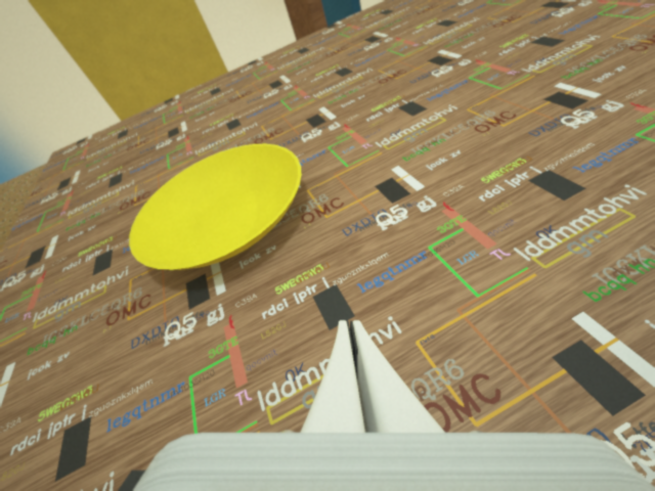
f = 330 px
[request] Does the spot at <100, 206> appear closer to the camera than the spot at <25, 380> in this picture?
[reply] no
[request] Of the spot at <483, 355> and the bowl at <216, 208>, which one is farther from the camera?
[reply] the bowl at <216, 208>
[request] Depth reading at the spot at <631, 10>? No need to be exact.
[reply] 404 mm
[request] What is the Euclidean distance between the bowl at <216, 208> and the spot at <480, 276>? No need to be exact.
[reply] 271 mm
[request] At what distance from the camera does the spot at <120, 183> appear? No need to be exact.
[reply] 485 mm
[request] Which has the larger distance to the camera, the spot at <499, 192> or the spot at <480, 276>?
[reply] the spot at <499, 192>
